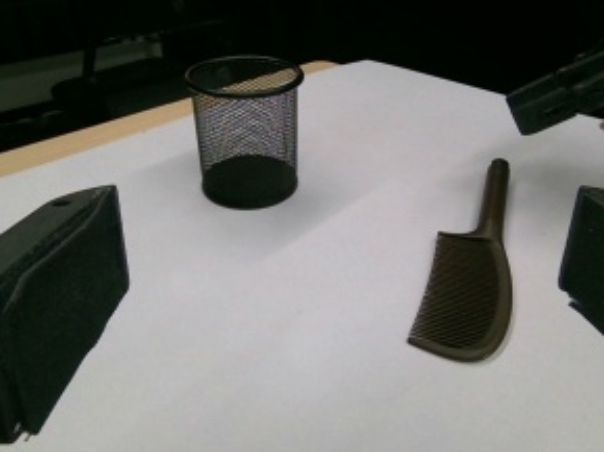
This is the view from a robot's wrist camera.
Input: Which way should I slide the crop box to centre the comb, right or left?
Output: Right
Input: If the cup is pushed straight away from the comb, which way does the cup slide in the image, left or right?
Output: Left
